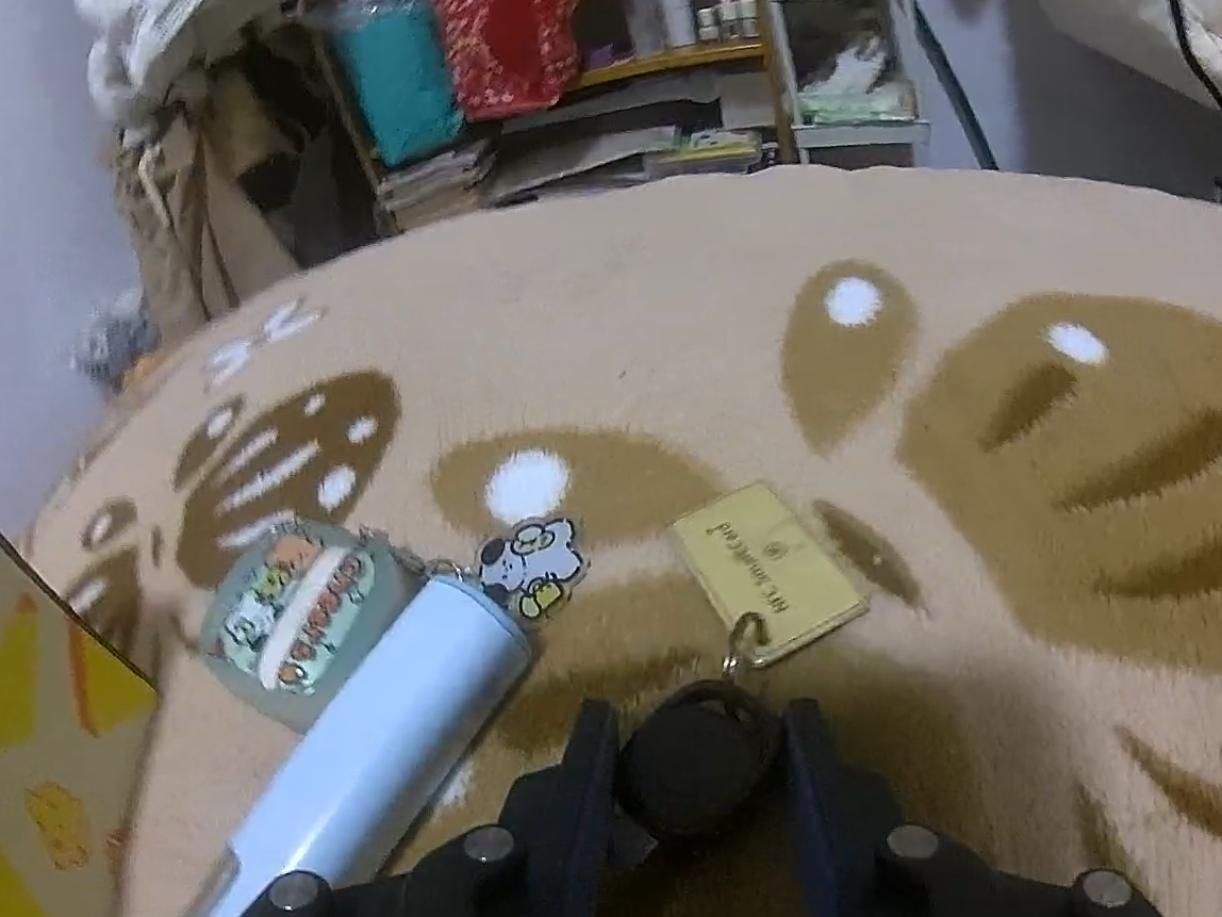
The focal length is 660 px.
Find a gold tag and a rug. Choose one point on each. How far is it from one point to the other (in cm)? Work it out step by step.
Gold tag: pixel (749, 552), depth ≈ 15.3 cm
Rug: pixel (1187, 500), depth ≈ 13.5 cm
Gap in the image plane ≈ 11.5 cm
Depth gap = 15.3 - 13.5 = 1.8 cm
Total distance = √(gap in the image plane² + depth gap²) = √(11.5² + 1.8²) = 11.6 cm
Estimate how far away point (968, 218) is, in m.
0.249
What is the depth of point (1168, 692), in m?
0.109
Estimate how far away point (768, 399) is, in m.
0.187
